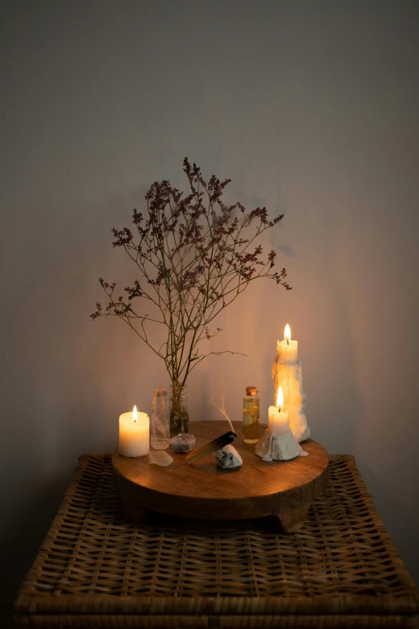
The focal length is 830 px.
**Question:** Measure longest side of the amber glass bottle at pixel x=251, y=415. (in m)
**Answer:** 0.08

**Question:** Would you mind estimating how wide the amber glass bottle at pixel x=251, y=415 is (m)?
**Answer:** 0.02

**Question:** What does the small white stone at pixel x=278, y=447 measure lengthwise (m)?
**Answer:** 0.07

**Question:** How wide is the clear quartz crystal at pixel x=160, y=419, so I know how far to open the claw (m)?
**Answer:** 0.03

**Question:** Estimate the true distance between the amber glass bottle at pixel x=251, y=415 and the clear quartz crystal at pixel x=160, y=419. (in m)
**Answer:** 0.13

